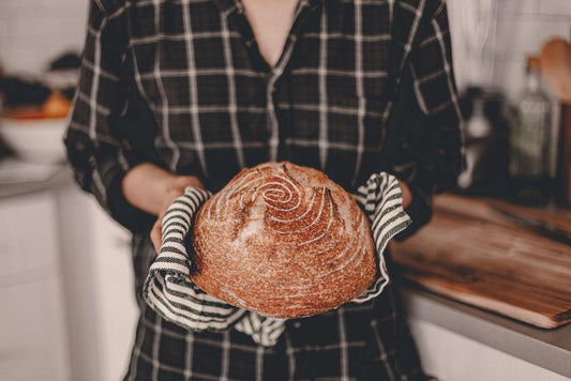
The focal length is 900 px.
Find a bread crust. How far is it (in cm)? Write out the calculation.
Pixel: (283, 243)
Edges: (193, 234), (373, 252)
Size in the image = sqrt((373 - 193)^2 + (252 - 234)^2) = 181 px
Real size ≈ 21.5 cm
Distance = focal length * real size / size in the image = 900 * 21.5 / 181 = 106.9 cm
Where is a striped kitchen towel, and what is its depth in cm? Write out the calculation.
Pixel: (225, 316)
Edges: (144, 296), (409, 217)
Size in the image = sqrt((409 - 144)^2 + (296 - 217)^2) = 277 px
Real size ≈ 34.5 cm
Distance = focal length * real size / size in the image = 900 * 34.5 / 277 = 112.1 cm
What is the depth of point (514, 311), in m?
1.257
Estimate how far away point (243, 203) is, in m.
1.079
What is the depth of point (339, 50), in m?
1.291
